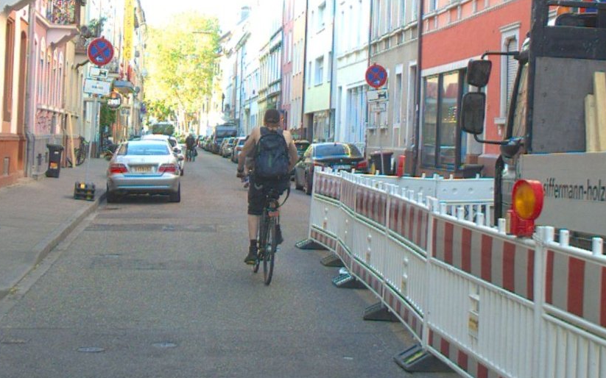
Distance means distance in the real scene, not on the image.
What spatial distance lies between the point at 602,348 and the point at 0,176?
22107 millimetres

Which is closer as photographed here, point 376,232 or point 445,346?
point 445,346

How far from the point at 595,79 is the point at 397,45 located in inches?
1311

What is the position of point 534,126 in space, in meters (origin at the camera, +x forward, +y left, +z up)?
(9.67, -1.84, 0.48)

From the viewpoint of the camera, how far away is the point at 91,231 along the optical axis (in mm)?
18809

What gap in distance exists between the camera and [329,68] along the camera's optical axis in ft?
197

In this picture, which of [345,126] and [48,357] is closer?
[48,357]

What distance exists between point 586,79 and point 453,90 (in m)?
21.5

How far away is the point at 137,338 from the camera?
8.90 m

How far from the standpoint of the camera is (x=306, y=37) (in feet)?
227

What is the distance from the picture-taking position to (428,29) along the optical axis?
37700 mm

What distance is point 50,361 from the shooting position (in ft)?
25.9

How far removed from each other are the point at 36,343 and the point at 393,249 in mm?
3303

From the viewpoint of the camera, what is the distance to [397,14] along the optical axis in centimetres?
4290

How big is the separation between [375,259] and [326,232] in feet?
15.1

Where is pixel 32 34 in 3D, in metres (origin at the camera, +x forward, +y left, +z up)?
(31.21, 7.22, 3.92)

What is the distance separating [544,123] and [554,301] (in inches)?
148

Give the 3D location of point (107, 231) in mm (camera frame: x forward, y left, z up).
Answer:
(18715, 3099, -642)

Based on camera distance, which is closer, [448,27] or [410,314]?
[410,314]

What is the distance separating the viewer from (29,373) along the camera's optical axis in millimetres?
7419

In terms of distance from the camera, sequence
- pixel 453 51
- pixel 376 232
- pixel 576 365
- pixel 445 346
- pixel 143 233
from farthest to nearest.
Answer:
pixel 453 51
pixel 143 233
pixel 376 232
pixel 445 346
pixel 576 365

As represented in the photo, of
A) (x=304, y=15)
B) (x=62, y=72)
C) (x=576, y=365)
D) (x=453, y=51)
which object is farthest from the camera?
(x=304, y=15)

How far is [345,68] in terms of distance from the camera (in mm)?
55349
